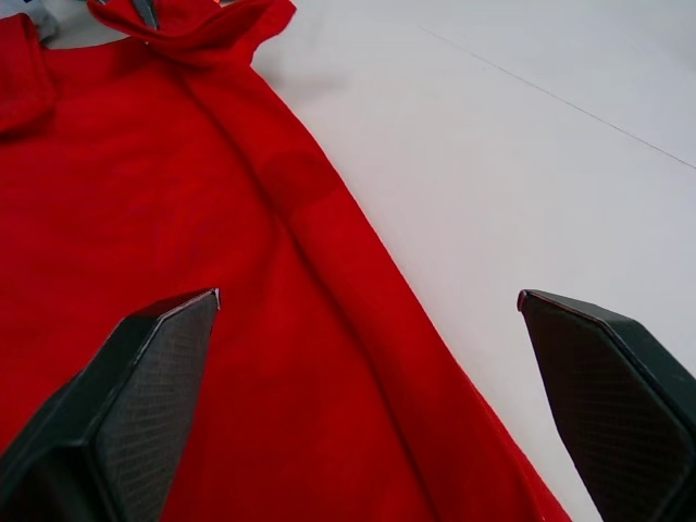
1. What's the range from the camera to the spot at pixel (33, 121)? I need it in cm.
Roughly 22.6 cm.
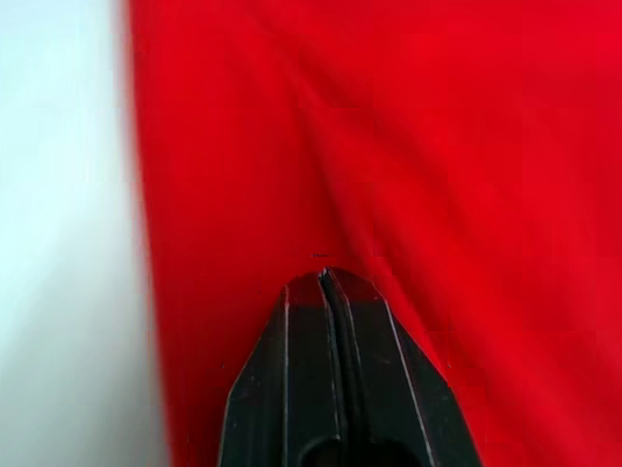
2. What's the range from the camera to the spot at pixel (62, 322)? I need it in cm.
Roughly 9.7 cm.
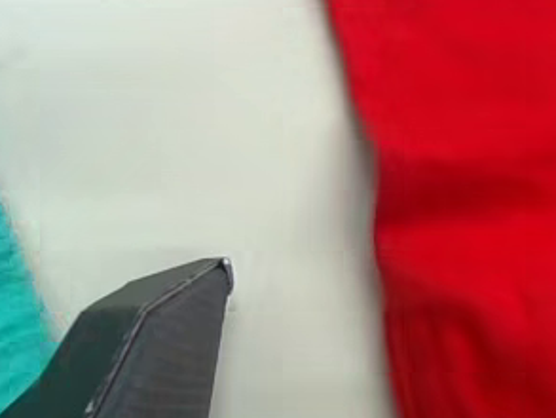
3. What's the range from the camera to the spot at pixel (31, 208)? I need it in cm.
Roughly 11.8 cm.
